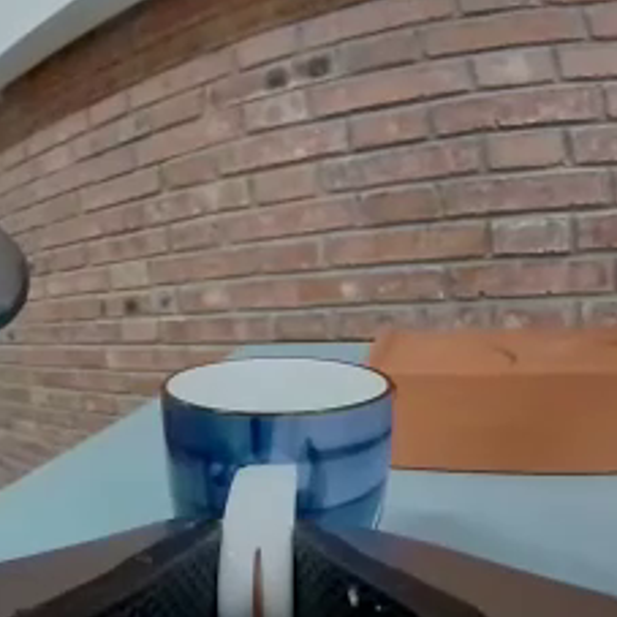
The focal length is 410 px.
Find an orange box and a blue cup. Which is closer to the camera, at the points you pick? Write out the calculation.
Orange box: at (515, 398), depth ≈ 23.5 cm
Blue cup: at (218, 417), depth ≈ 11.3 cm
Comparison: 11.3 < 23.5
Closer to the camera: blue cup
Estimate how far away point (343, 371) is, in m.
0.14
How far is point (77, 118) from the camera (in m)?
0.80
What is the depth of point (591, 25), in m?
0.39
